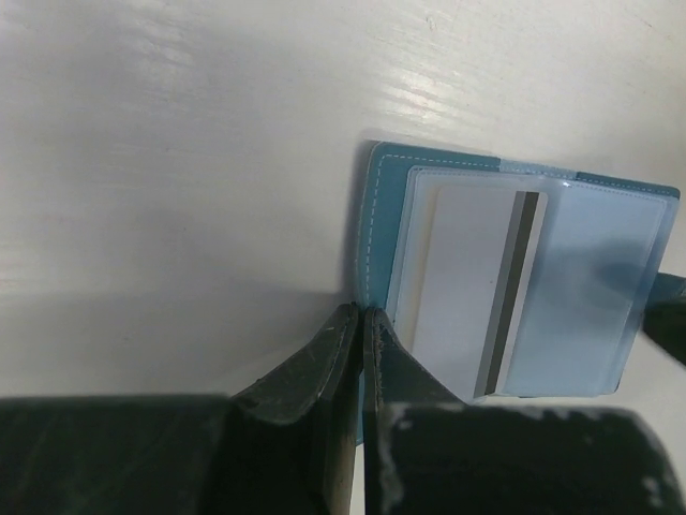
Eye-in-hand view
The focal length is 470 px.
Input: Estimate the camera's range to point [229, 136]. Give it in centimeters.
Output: ~12.1 centimeters
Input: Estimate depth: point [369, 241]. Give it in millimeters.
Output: ~150 millimeters
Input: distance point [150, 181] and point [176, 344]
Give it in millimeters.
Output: ~45 millimeters
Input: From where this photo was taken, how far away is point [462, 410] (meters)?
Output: ~0.033 meters
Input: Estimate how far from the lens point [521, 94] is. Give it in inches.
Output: ~6.5 inches
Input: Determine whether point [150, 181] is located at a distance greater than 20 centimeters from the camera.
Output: No
